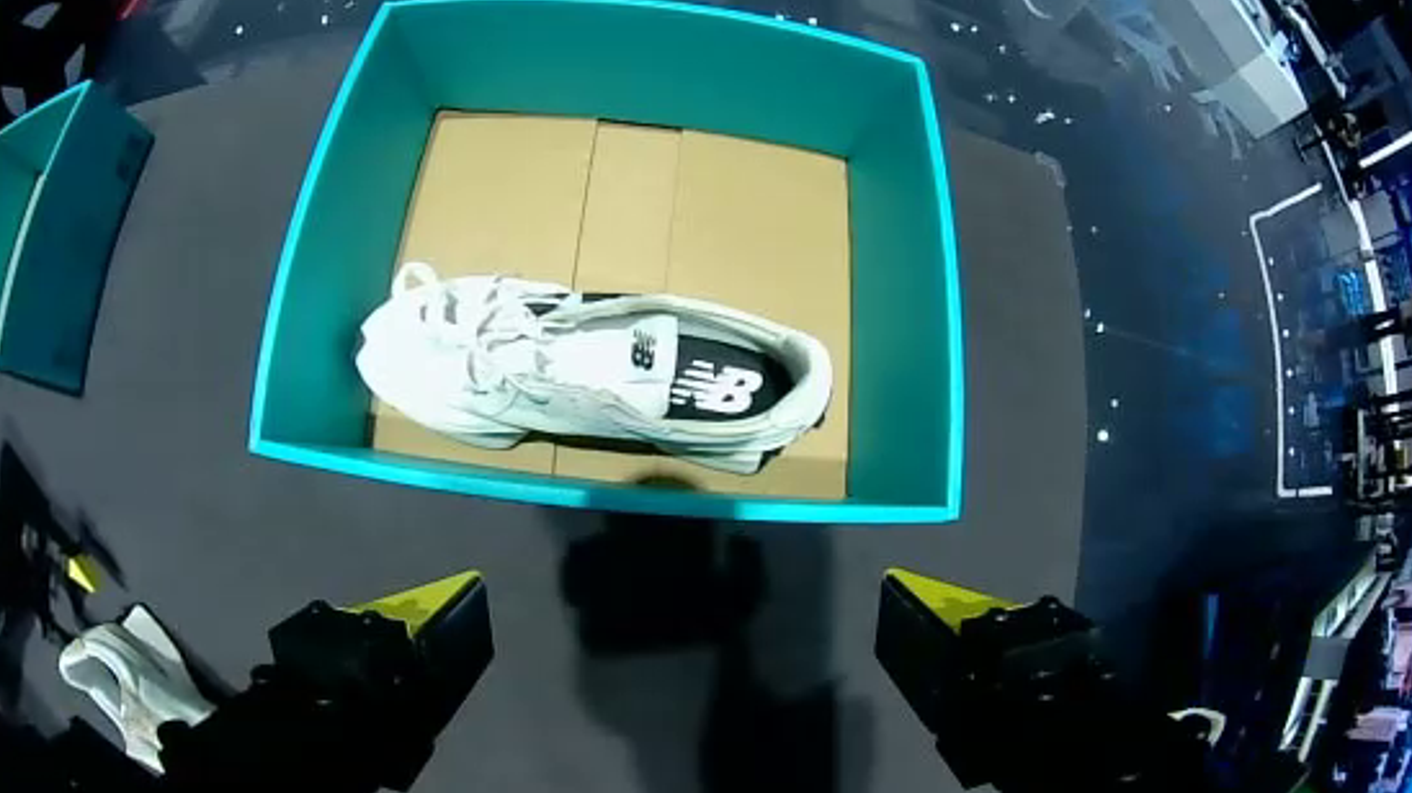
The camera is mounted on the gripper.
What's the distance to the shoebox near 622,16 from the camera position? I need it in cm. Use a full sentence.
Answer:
The estimated depth of the shoebox near 622,16 from the camera is 28.8 cm.
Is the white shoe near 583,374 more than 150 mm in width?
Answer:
no
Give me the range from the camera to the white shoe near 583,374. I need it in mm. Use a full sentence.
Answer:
The white shoe near 583,374 appears at a camera distance of 279 mm.
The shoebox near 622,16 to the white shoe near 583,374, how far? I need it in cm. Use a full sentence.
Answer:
The shoebox near 622,16 and the white shoe near 583,374 sit about 22.9 cm from each other.
